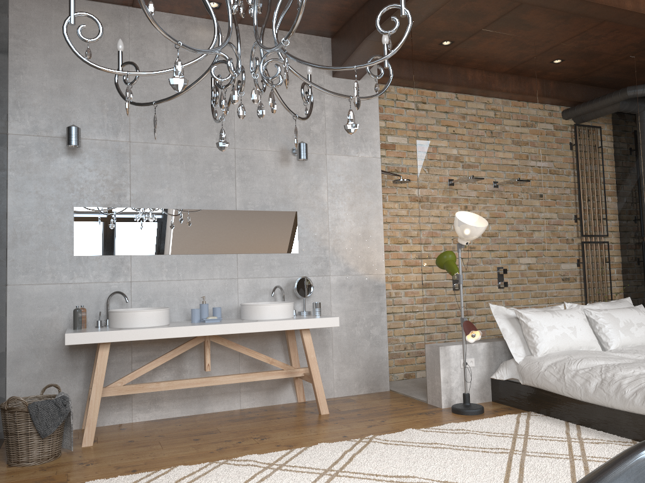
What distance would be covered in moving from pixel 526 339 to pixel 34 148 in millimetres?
4135

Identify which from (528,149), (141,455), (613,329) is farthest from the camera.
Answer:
(528,149)

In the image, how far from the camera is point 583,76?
571 centimetres

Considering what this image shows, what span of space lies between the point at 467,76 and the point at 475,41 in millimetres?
370

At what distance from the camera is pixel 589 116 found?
5.70 meters

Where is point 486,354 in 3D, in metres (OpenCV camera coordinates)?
(1.39, 0.96, 4.72)

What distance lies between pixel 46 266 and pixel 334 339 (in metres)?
2.46

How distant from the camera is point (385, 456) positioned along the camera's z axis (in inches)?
130

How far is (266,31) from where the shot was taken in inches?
199

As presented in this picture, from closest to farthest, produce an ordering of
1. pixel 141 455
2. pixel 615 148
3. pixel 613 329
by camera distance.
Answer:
pixel 141 455
pixel 613 329
pixel 615 148

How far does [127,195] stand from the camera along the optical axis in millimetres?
4479

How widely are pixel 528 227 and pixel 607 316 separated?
3.41ft

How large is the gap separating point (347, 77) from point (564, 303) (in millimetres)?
3004

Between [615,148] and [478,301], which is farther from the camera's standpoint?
[615,148]

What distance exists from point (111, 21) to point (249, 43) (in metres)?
1.15

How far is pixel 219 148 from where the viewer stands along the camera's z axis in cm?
299

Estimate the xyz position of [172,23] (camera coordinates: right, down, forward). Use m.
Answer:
(-1.27, -1.85, 4.73)

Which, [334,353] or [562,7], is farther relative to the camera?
[334,353]

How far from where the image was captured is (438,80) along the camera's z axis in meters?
4.99

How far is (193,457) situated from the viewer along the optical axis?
3446 mm

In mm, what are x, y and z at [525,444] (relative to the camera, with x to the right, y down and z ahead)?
(1258, 1262, 3469)

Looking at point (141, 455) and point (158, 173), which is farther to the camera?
point (158, 173)

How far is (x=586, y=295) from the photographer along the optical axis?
5.50 metres
